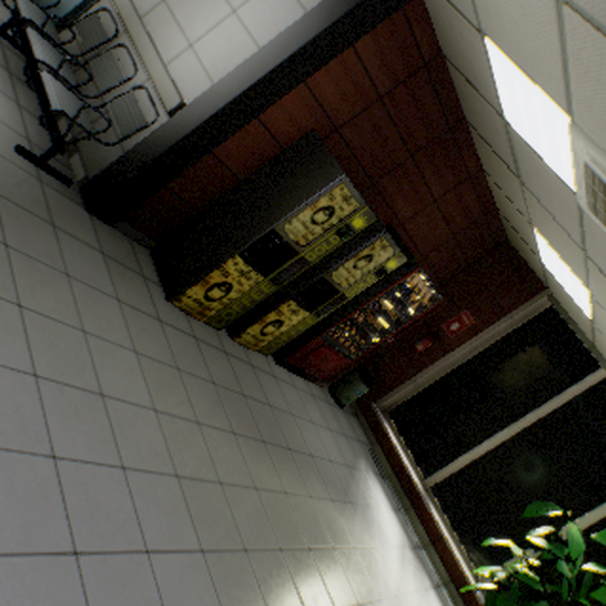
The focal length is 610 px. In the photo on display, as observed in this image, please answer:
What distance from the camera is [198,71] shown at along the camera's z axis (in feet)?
17.4

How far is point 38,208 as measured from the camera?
4.58m

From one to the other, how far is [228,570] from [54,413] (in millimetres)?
1459

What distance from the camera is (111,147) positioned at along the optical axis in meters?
5.45

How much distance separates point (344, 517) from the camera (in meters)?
6.06

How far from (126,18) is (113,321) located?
327 cm

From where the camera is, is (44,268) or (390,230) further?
(390,230)

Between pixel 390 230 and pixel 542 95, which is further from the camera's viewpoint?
pixel 390 230

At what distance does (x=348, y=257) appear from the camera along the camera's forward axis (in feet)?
19.7

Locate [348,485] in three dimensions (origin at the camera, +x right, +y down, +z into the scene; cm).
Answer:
(53, 202, 675)

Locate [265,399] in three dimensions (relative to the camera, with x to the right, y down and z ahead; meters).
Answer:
(-0.35, 0.96, 6.15)

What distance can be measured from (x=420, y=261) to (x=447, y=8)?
4.14 m

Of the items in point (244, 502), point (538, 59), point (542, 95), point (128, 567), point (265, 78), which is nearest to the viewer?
point (128, 567)

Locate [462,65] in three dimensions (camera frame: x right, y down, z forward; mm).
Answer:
(1382, -2036, 5079)

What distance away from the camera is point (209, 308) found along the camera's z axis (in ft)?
18.9

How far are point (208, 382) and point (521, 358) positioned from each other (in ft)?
16.2

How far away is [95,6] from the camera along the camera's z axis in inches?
251

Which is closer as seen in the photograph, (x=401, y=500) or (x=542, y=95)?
(x=542, y=95)

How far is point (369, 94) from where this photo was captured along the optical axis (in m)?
5.51

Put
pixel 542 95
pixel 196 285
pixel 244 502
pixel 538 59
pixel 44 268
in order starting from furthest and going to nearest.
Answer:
1. pixel 196 285
2. pixel 244 502
3. pixel 44 268
4. pixel 542 95
5. pixel 538 59

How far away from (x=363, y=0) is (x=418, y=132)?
5.76 feet

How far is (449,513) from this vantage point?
317 inches

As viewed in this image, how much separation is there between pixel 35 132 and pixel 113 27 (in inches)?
60.3
